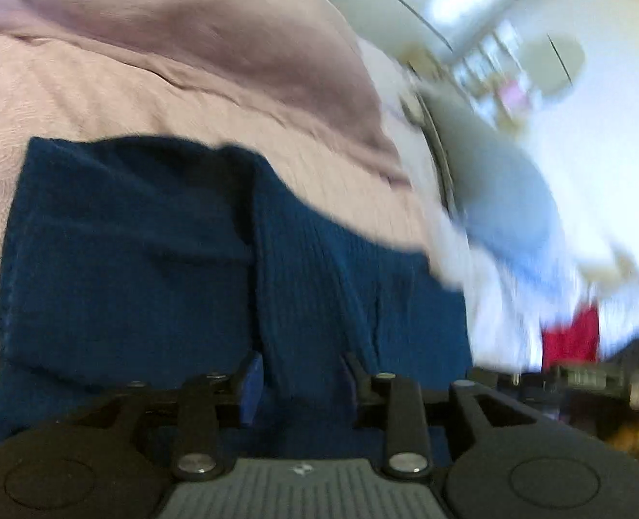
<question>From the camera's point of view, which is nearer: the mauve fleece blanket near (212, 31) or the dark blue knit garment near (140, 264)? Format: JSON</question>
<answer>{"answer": "dark blue knit garment"}</answer>
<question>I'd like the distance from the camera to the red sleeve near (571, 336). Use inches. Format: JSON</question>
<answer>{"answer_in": 25.2}</answer>
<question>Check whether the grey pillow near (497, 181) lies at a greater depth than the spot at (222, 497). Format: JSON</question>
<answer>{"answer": true}</answer>
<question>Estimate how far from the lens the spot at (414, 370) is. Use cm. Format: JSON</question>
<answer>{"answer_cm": 30.5}</answer>
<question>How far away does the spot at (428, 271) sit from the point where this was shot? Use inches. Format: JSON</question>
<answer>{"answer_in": 16.3}</answer>
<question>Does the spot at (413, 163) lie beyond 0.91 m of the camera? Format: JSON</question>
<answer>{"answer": false}</answer>
